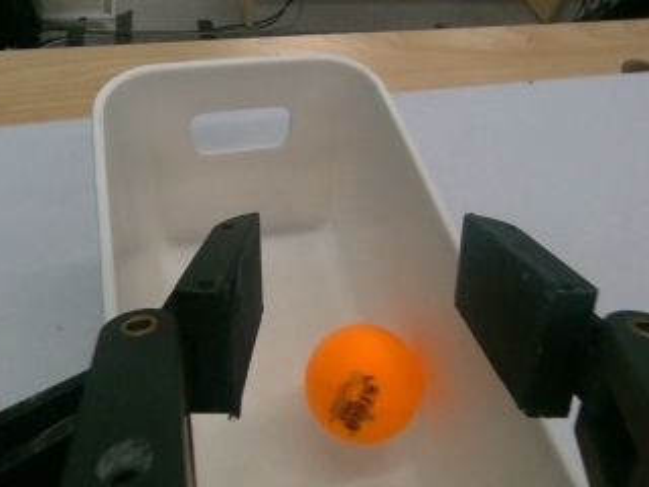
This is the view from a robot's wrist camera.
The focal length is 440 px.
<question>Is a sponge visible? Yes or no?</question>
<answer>no</answer>
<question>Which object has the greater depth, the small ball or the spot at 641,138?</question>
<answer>the spot at 641,138</answer>
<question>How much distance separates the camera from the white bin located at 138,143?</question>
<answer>16.5 centimetres</answer>
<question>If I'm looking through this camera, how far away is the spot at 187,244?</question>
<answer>22.3 centimetres</answer>
